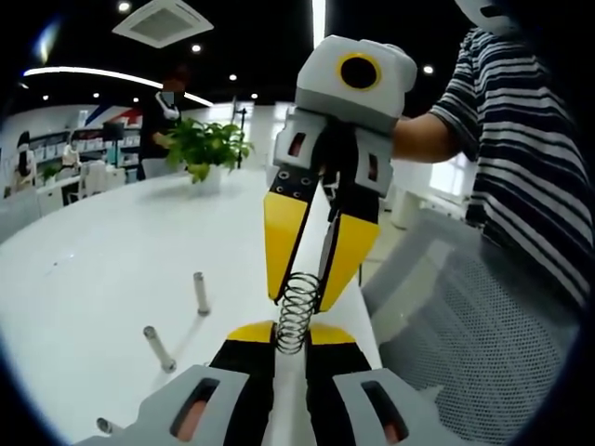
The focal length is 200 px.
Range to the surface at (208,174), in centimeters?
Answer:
71.2 cm
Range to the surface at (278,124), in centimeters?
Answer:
409.2 cm
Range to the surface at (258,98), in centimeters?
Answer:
385.8 cm
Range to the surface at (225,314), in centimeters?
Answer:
21.5 cm
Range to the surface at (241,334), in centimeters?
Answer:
8.6 cm
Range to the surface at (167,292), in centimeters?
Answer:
22.4 cm
